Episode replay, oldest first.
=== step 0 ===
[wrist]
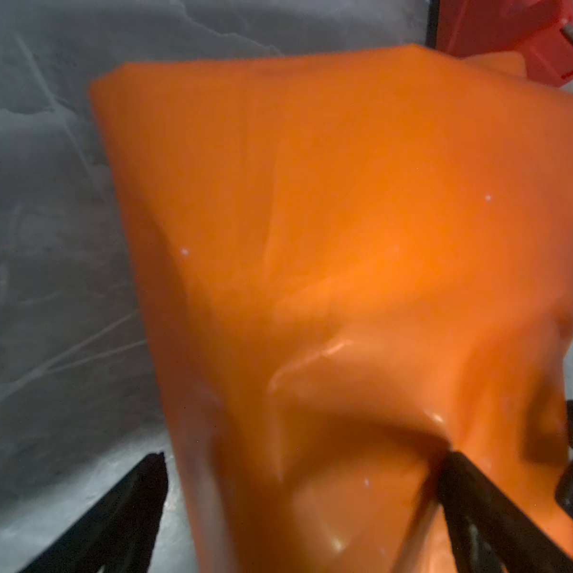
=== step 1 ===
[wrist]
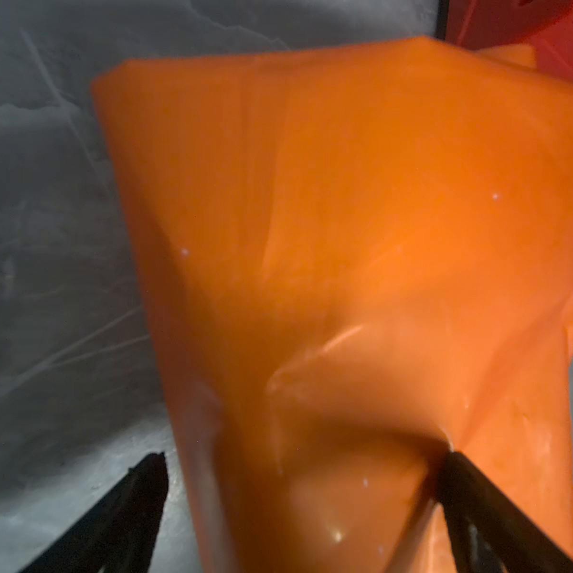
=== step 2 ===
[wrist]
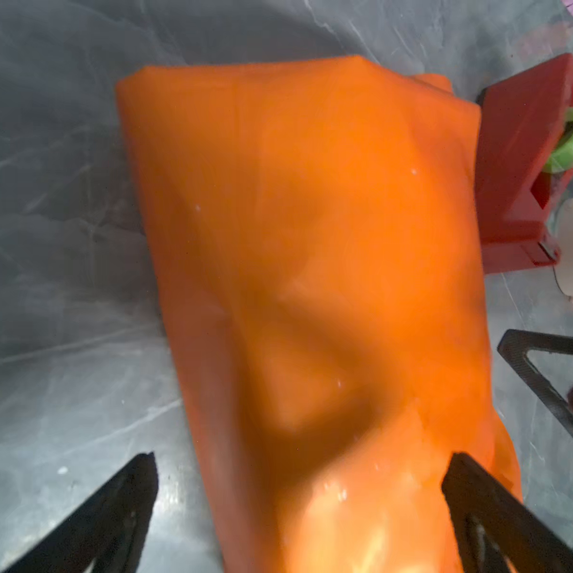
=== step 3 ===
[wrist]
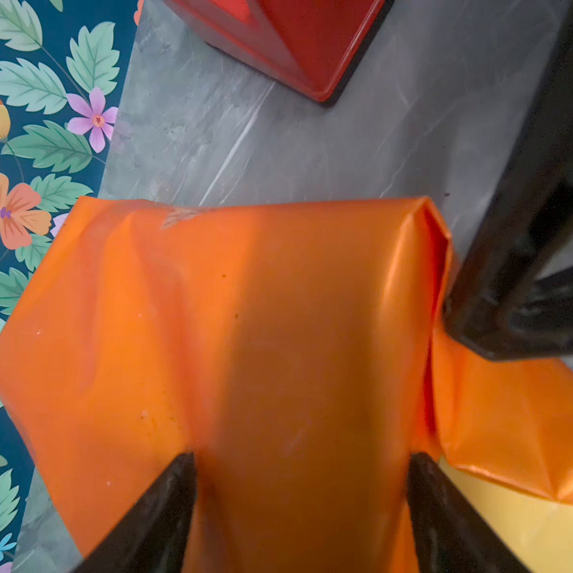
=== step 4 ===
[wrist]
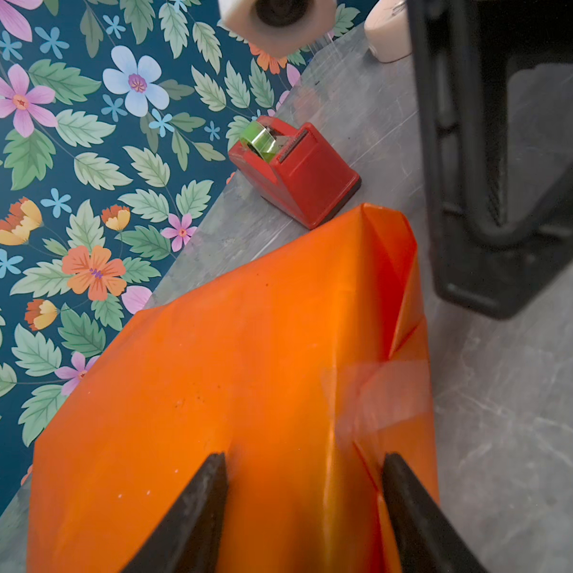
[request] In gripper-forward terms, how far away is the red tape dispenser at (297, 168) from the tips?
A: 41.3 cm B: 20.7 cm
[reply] B
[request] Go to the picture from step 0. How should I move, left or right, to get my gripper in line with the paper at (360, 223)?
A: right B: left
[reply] A
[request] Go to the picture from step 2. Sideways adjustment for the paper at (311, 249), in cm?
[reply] Right 0.3 cm.
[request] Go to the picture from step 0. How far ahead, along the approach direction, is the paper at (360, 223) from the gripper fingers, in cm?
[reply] 0.6 cm.
